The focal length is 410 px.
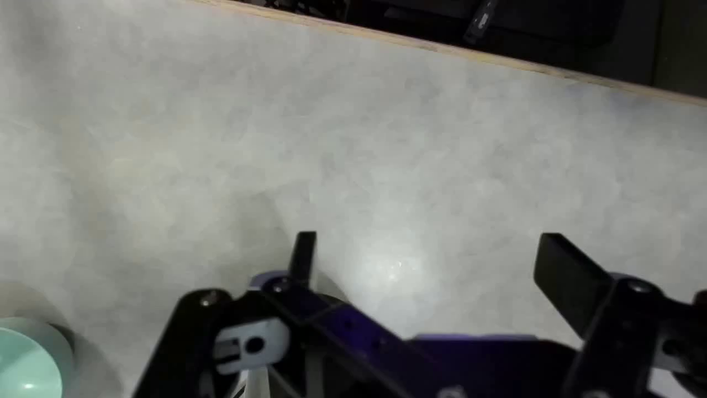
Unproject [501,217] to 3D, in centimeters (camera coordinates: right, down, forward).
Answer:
(20.7, 2.3, 56.7)

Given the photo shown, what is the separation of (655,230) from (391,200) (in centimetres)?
39.1

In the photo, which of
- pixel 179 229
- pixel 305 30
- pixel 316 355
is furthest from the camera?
pixel 179 229

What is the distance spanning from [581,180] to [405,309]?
306 millimetres

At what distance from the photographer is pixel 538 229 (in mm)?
577

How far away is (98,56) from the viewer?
19.36 inches

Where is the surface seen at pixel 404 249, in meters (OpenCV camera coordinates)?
(0.071, 0.068, 0.568)

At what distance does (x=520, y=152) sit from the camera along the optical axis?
0.552 m

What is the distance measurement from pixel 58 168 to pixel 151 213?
0.408ft

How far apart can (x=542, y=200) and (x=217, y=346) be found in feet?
1.823

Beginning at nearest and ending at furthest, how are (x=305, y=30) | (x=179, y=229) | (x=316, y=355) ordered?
(x=316, y=355) < (x=305, y=30) < (x=179, y=229)

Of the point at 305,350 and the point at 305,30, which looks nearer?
the point at 305,350

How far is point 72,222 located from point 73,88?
0.172 m

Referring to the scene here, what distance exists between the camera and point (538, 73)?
531 mm

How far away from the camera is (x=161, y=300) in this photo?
566 mm

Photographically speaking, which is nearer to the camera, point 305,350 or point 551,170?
point 305,350

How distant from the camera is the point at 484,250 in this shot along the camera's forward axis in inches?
22.68

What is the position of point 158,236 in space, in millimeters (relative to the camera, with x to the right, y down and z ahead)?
(-263, 48, 545)

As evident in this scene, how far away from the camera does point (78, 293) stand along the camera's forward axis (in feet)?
1.824

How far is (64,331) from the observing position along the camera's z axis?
566mm

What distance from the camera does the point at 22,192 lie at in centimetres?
52.1

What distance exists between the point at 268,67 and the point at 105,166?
245 mm

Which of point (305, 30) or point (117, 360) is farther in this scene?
point (117, 360)
